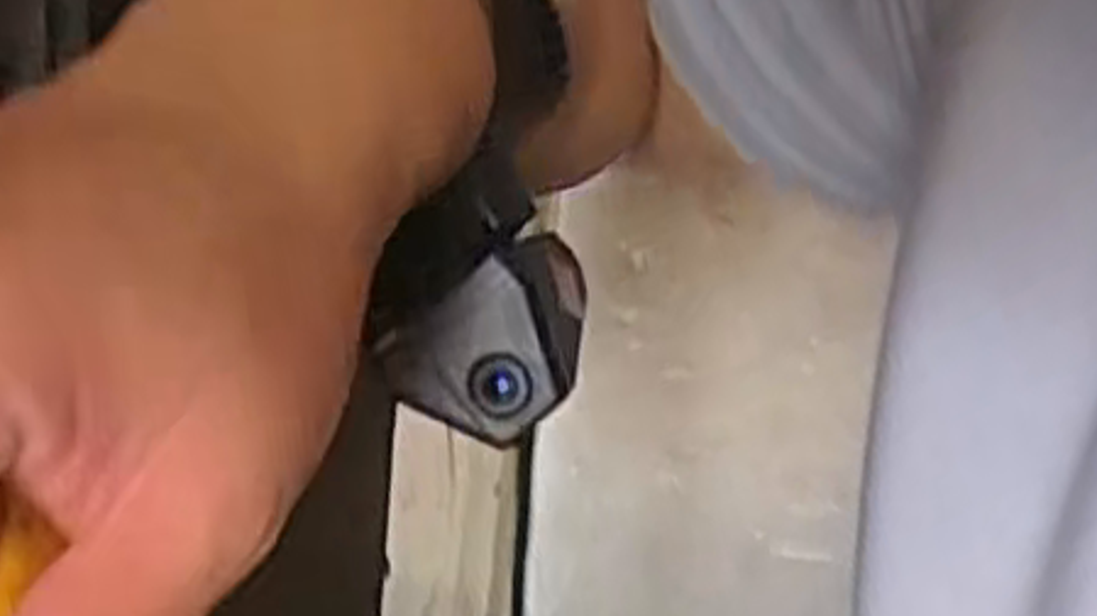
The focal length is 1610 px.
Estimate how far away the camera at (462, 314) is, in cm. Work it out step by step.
Edges: (390, 394), (564, 240)
Real size ≈ 4.2 cm
Size in pixels = √((564 - 390)² + (394 - 240)²) = 232 px
Depth = focal length × real size / size in pixels = 1610 × 4.2 / 232 = 29.1 cm
